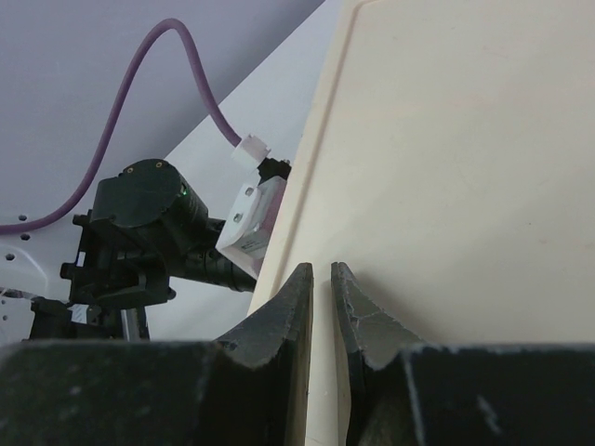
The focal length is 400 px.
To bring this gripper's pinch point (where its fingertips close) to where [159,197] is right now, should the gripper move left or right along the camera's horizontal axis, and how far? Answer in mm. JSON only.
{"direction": "left", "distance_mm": 101}

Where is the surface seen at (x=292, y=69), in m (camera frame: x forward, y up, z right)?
(0.624, 0.238, -0.007)

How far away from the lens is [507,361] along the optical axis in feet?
0.10

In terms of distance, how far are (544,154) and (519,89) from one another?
0.03 metres

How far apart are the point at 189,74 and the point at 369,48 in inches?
23.33

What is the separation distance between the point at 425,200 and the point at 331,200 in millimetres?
39

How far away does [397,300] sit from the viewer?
0.14 meters

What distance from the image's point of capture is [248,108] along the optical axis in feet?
2.13

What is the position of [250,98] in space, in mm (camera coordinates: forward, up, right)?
(659, 203, -75)

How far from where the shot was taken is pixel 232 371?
0.137ft

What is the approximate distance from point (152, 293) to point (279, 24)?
21.58 inches

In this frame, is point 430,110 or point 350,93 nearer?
point 430,110

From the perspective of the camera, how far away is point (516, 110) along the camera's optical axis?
0.14 metres

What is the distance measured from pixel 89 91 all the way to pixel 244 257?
56.2 cm

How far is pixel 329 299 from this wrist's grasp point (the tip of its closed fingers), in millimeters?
12

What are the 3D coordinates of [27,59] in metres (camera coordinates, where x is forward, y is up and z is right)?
(0.608, 0.238, -0.390)

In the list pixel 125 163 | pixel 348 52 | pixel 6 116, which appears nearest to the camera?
pixel 348 52

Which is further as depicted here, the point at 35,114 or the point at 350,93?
the point at 35,114

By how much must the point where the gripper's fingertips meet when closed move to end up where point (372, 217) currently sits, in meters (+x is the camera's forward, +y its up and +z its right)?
(0.007, 0.019, 0.021)

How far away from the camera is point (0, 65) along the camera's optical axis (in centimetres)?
60.3

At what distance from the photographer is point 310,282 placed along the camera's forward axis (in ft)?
0.46

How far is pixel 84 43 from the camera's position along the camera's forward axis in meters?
0.62

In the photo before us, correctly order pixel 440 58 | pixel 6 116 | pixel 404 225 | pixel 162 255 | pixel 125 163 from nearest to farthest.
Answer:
pixel 404 225 → pixel 440 58 → pixel 162 255 → pixel 6 116 → pixel 125 163

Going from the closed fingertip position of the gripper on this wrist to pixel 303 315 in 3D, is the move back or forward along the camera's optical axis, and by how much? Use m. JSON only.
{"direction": "back", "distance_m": 0.045}

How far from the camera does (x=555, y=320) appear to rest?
114 millimetres

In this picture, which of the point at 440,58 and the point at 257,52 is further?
the point at 257,52
